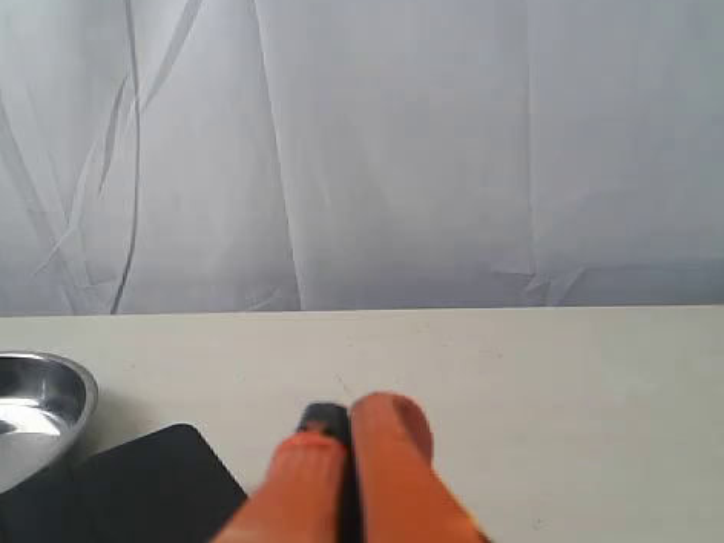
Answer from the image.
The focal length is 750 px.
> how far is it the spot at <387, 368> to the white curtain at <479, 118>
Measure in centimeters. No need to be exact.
Roughly 24 centimeters.
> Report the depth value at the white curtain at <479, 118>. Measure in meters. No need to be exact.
Roughly 0.66 meters from the viewpoint.
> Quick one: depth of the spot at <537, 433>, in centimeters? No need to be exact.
Its depth is about 48 centimeters.
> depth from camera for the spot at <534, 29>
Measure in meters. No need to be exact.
I'd estimate 0.62 meters.
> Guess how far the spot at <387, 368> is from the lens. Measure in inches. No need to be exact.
Around 23 inches.
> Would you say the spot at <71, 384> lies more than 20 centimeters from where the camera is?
Yes.
